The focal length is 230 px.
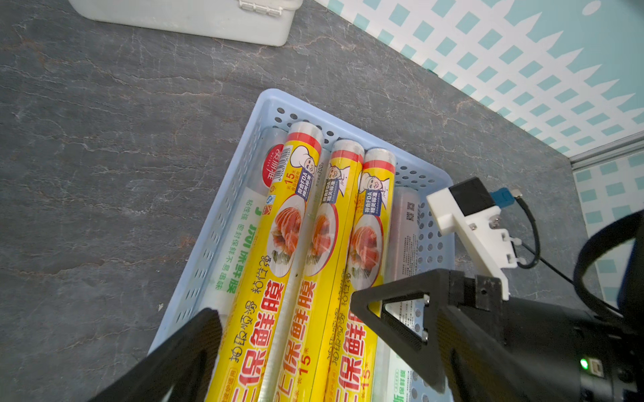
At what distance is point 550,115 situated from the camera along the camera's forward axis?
1.846 feet

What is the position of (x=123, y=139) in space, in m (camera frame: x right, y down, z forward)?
(-0.217, -0.056, 0.243)

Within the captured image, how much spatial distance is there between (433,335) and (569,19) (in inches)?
22.96

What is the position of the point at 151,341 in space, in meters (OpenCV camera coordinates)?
(-0.158, 0.124, 0.204)

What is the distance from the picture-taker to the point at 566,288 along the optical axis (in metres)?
0.449

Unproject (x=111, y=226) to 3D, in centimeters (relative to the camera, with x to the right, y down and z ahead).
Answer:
(-20.6, 2.9, 21.7)

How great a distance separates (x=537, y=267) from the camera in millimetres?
436

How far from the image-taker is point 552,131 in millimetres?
599

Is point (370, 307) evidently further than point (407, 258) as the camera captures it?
No

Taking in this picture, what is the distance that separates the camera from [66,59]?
0.246 metres

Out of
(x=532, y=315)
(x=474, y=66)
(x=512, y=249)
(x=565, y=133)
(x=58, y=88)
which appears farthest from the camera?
(x=565, y=133)

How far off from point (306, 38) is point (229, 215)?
324 millimetres

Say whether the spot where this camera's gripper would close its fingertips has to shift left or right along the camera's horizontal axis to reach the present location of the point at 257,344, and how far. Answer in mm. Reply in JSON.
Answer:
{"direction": "left", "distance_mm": 49}

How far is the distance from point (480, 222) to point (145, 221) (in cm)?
31.2

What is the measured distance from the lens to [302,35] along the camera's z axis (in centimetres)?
38.5

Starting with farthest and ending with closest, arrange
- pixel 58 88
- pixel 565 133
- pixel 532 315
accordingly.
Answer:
1. pixel 565 133
2. pixel 58 88
3. pixel 532 315

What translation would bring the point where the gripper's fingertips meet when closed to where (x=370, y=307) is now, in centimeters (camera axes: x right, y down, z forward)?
(3.8, 3.6, 9.0)

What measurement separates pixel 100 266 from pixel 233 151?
0.541ft

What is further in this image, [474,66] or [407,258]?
[474,66]

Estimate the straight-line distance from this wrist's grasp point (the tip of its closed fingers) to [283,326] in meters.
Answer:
0.121

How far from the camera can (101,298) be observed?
20.0cm

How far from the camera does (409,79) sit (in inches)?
18.01

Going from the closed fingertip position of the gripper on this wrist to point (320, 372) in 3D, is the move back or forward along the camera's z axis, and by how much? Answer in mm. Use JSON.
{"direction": "forward", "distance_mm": 82}

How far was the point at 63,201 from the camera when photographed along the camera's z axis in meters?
0.210

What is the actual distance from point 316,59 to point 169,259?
346mm

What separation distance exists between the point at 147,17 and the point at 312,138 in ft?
0.828
